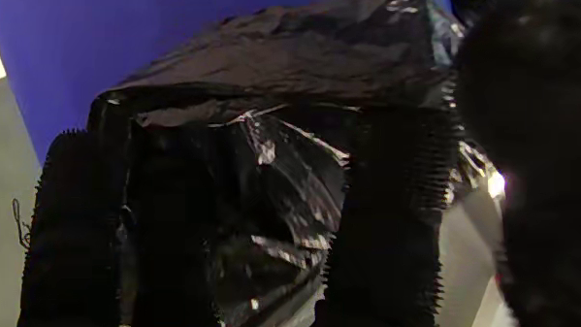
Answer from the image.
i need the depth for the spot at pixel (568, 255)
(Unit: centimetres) 6.4 cm
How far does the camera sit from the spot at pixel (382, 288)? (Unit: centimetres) 11.2 cm
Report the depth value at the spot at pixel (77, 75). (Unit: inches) 7.3 in
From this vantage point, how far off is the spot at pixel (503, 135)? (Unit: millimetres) 73 mm
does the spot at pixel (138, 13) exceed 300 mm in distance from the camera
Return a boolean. false
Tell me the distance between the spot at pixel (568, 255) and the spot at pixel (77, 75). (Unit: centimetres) 16.7 cm
